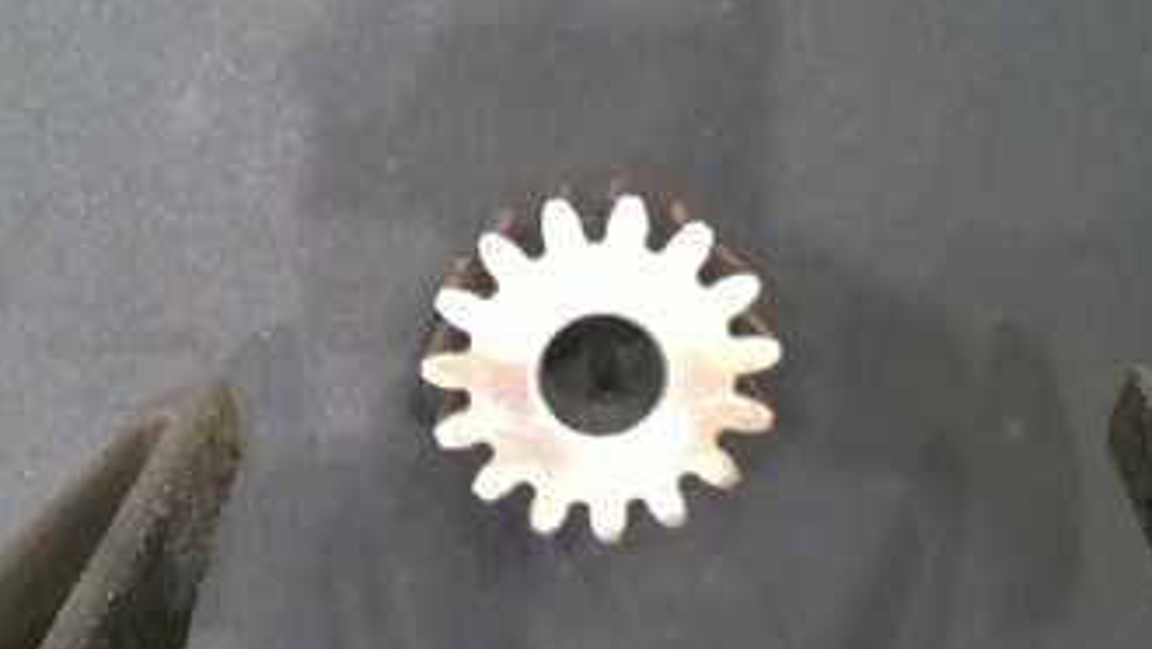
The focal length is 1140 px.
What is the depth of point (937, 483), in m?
0.166
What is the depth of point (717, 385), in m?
0.133
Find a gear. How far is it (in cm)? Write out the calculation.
Pixel: (619, 284)
Edges: (436, 349), (744, 383)
Apparent size = sqrt((744 - 436)^2 + (383 - 349)^2) = 310 px
True size: about 3.7 cm
Depth = focal length * true size / apparent size = 1140 * 3.7 / 310 = 13.6 cm
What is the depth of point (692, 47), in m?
0.147
